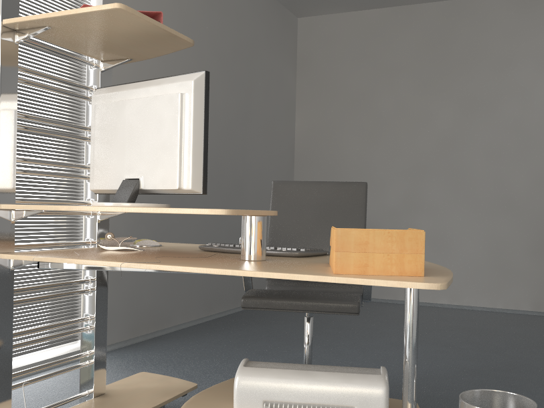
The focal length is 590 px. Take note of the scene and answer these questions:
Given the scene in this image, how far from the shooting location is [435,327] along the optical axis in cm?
468

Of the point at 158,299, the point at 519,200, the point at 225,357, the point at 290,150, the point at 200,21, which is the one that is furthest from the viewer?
the point at 290,150

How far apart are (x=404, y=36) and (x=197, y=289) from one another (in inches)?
130

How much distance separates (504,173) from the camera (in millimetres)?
5553

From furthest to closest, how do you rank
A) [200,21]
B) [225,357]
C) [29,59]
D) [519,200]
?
[519,200]
[200,21]
[225,357]
[29,59]

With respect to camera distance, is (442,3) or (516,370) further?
(442,3)

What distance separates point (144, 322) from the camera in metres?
4.03

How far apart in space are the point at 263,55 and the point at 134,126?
13.0ft

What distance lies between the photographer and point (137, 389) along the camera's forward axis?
244 cm

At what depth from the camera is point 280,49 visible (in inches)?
238

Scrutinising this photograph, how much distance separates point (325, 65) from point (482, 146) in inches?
72.1

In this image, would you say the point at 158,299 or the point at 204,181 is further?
the point at 158,299

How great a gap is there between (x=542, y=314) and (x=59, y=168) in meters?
4.34

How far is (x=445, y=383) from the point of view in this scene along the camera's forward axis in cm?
310

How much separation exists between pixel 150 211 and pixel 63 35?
0.77 metres

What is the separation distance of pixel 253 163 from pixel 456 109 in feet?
6.70

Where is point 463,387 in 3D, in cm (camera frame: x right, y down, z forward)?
(99, 95, 304)

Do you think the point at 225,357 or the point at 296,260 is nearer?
the point at 296,260

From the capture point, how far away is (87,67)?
237 cm

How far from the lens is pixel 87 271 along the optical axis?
7.71 feet

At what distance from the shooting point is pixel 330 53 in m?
6.29

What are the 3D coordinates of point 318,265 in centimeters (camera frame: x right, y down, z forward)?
(13, 18, 171)

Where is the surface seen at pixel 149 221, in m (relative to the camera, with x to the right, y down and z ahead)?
(-0.84, 0.12, 4.07)
